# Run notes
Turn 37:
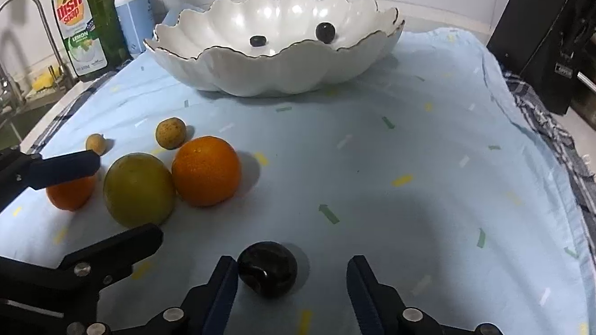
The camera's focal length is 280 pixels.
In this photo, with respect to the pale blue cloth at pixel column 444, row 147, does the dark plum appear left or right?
Left.

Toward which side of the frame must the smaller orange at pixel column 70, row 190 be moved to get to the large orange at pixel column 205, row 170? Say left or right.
Right.

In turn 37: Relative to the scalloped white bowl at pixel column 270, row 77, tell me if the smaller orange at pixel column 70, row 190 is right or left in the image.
Left.

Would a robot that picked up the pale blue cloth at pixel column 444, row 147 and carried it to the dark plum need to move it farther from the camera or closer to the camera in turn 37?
Closer.

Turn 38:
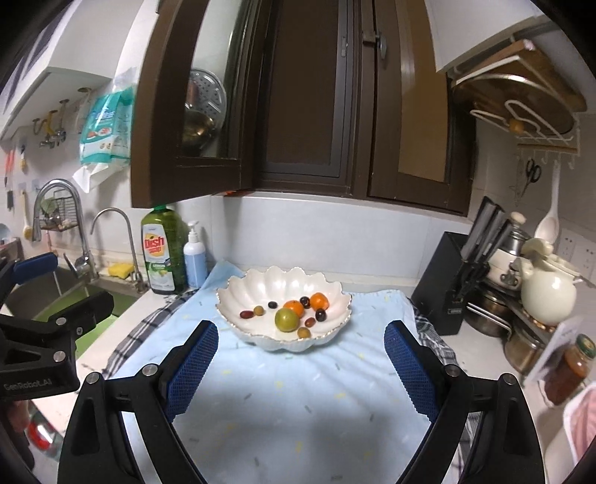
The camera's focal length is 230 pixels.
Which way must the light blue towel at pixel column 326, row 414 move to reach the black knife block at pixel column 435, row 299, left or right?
Right.

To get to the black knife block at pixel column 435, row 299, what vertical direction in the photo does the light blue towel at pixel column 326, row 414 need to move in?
Up.

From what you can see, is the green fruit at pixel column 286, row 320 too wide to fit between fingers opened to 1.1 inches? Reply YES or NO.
YES.

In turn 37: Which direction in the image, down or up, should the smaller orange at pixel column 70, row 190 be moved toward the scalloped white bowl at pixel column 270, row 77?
Up.

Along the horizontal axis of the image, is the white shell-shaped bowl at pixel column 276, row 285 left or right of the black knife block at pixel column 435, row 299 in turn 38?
Left.

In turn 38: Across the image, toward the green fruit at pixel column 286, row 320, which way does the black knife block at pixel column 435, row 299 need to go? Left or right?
Left.

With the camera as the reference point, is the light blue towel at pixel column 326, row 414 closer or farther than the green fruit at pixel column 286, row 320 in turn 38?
Closer.

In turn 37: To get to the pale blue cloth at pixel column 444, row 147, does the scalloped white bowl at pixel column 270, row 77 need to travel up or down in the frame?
Down.

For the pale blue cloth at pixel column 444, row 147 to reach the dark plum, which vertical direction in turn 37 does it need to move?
Down.

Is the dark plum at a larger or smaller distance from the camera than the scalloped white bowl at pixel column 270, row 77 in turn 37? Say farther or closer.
Closer.

